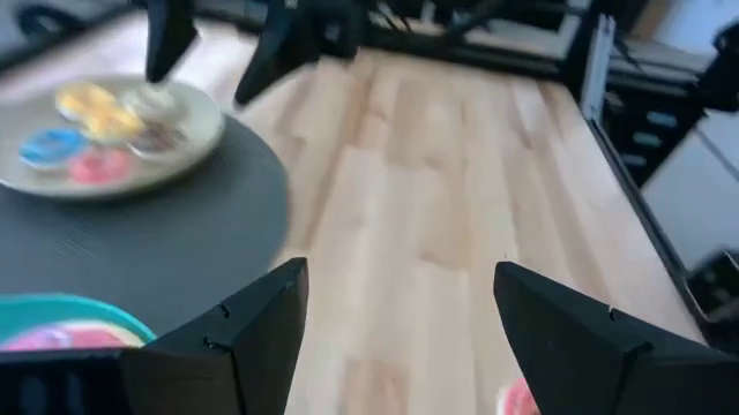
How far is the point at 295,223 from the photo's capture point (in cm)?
32.5

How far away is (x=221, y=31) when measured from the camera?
0.61m

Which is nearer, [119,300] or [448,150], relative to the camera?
[119,300]

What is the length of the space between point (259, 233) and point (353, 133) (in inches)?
7.24

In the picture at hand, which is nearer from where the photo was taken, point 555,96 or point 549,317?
point 549,317

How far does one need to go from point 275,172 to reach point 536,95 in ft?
1.42

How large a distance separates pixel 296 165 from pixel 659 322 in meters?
0.35

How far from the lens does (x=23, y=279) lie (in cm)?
25.3

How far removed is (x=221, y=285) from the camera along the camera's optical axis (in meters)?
0.27

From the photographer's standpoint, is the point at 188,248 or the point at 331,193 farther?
the point at 331,193

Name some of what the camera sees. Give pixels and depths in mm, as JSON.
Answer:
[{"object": "teal plate", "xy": [52, 314], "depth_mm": 216}]

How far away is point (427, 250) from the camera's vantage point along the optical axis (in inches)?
12.63

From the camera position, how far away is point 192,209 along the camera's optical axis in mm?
319

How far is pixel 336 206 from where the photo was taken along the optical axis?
34.6 centimetres

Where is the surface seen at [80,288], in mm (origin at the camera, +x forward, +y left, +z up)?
(253, 200, -53)

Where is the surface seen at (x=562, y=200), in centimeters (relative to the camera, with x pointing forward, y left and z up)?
(39.6, -20.2, 1.2)

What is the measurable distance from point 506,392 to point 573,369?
17.8 centimetres

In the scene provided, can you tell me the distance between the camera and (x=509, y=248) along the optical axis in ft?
1.10
